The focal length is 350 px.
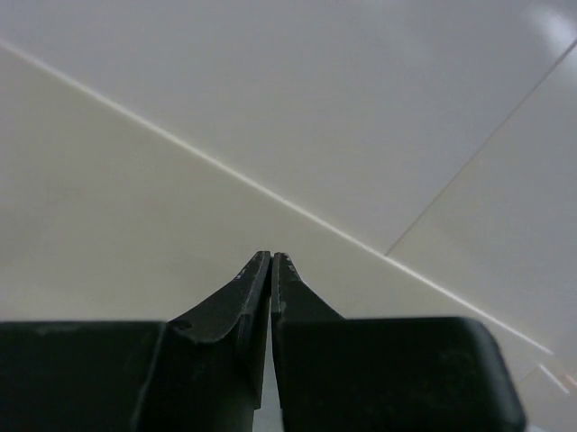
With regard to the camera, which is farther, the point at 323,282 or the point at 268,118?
the point at 323,282

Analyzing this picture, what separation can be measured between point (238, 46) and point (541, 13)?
1.359ft

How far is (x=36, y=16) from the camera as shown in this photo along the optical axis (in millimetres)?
400

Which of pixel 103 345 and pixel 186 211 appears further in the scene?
pixel 186 211

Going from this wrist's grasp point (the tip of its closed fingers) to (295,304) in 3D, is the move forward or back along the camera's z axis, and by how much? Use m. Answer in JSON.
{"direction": "back", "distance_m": 0.062}

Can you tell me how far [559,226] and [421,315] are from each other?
300 mm

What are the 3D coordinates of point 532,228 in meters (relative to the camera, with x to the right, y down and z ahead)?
(0.459, 0.013, 0.637)

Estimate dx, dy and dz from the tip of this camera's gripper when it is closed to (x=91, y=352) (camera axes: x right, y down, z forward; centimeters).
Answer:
(-1.3, -0.5, -11.8)

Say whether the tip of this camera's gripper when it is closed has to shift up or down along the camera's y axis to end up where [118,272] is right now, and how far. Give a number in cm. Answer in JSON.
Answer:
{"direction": "down", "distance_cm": 6.7}

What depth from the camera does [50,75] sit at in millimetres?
430

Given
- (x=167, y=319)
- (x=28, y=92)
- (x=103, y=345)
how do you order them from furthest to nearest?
(x=167, y=319)
(x=28, y=92)
(x=103, y=345)

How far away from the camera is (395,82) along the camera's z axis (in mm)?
495

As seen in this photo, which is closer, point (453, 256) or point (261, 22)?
point (261, 22)

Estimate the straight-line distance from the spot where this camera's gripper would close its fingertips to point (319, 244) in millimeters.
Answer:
451

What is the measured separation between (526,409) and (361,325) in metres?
1.041

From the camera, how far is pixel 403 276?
65.3 cm

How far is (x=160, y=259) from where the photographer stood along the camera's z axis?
0.566 meters

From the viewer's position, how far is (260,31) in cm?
44.0

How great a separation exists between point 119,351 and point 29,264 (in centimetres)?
64.2

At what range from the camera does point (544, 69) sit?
51.0 cm

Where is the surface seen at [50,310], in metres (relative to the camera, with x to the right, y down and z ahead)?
(-0.391, 0.153, 0.589)

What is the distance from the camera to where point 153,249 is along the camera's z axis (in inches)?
21.94

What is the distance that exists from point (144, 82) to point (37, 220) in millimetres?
264

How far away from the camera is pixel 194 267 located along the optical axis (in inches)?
22.86

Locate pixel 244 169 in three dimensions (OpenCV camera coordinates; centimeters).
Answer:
(-5.5, -7.6, 52.2)

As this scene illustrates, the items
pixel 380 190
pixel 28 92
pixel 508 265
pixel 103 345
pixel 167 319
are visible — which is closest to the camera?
pixel 103 345

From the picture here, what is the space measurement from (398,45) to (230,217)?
0.342 m
